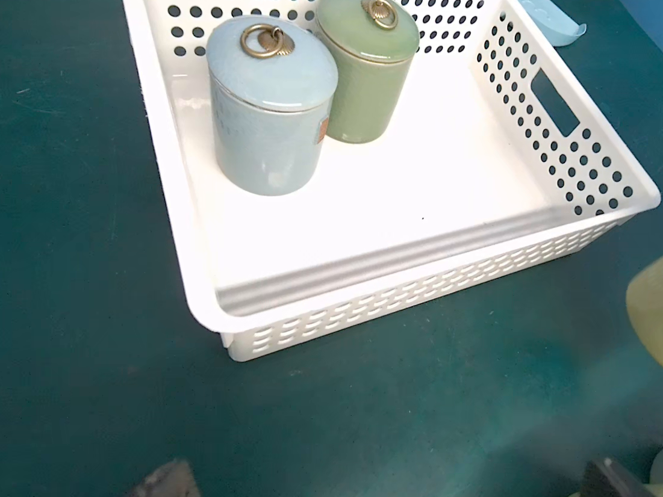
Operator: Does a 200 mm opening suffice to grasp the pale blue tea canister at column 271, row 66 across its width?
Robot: yes
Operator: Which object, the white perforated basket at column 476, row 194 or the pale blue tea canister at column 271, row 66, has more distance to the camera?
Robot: the white perforated basket
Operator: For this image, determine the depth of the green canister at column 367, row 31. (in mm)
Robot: 280 mm
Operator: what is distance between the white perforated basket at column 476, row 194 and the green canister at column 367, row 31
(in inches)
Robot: 6.1 in
